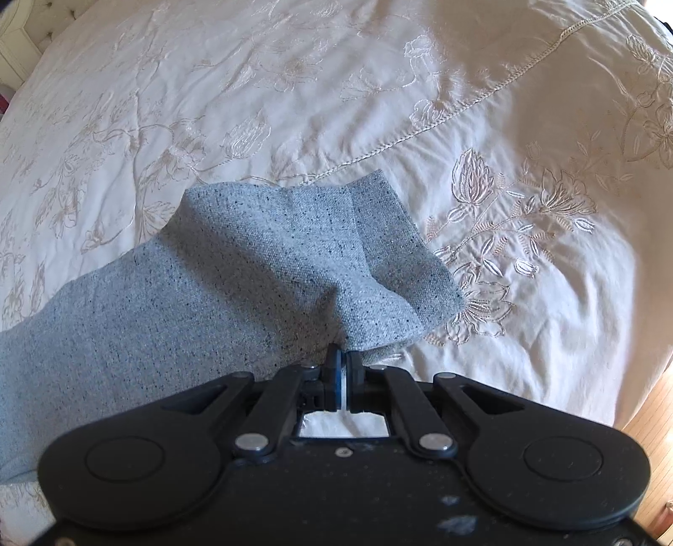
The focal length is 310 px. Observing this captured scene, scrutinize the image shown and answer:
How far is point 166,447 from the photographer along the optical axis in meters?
0.05

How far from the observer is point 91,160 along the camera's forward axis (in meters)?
0.28

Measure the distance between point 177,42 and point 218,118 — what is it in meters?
0.25

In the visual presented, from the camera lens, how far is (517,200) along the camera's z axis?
20.0cm

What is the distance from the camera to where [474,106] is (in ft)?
0.73

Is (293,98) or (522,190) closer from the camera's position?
(522,190)

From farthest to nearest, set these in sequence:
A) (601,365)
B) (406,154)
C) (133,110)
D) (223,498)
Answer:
(133,110), (406,154), (601,365), (223,498)

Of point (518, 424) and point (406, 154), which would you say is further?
point (406, 154)

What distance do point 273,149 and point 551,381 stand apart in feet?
0.91

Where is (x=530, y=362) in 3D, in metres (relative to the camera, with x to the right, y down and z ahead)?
(0.118, 0.051, 0.167)

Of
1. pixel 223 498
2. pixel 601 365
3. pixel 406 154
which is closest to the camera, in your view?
pixel 223 498

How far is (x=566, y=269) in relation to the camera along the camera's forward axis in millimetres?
180

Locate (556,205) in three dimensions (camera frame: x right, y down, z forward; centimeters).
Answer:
(16.2, -5.7, 19.1)

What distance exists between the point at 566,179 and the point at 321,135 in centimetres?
21.0

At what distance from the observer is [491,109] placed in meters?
0.22

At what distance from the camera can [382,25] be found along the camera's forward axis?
0.907 ft

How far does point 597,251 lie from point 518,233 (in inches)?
2.90

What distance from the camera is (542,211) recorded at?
0.19m

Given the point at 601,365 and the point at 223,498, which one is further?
the point at 601,365

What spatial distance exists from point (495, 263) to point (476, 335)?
0.05m

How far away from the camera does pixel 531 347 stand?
0.558 feet

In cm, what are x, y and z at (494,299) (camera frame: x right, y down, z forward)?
(9.6, 1.2, 18.0)

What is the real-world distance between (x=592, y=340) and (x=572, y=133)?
18.9cm
